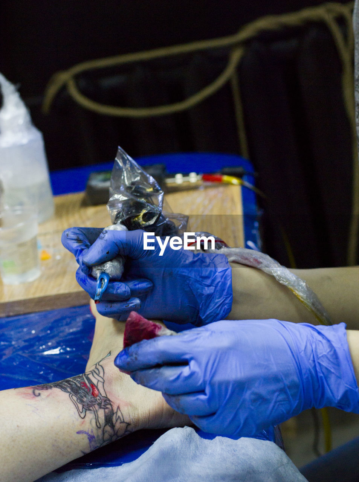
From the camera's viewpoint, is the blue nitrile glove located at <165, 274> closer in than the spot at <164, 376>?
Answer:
no
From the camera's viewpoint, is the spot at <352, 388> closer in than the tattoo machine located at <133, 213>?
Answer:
yes
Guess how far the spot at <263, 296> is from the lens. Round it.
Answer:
0.62 m
